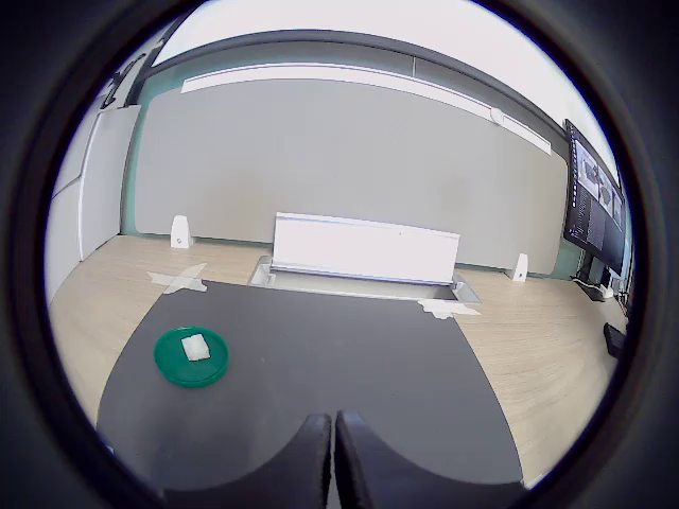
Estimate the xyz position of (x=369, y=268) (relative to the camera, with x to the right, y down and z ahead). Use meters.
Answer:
(0.045, 0.010, 0.509)

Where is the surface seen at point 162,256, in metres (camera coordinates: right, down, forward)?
(-0.320, -0.012, 0.438)

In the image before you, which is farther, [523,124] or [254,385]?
[523,124]

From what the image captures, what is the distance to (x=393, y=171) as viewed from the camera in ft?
1.515

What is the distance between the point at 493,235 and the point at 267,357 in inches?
18.27

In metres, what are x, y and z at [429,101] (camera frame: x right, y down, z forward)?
(0.146, -0.273, 0.407)

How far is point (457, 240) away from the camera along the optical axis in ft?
1.663

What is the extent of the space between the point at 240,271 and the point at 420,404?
1.048 ft

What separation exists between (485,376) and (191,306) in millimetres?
352

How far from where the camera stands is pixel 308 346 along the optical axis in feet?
0.965

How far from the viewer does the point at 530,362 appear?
28.4 centimetres

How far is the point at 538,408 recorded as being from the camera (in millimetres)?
196

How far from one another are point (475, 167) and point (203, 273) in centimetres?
48.7

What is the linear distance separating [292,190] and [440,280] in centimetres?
30.2

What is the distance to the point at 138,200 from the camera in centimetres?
45.0

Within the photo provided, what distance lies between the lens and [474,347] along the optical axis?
1.047 feet

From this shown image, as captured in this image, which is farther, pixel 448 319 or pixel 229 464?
pixel 448 319

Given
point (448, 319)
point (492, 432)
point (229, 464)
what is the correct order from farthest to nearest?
point (448, 319) > point (492, 432) > point (229, 464)

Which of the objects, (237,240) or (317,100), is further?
(237,240)

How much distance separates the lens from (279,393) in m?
0.225

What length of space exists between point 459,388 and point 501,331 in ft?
0.510

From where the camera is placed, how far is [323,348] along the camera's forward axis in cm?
29.5

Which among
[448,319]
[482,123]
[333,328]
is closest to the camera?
[333,328]
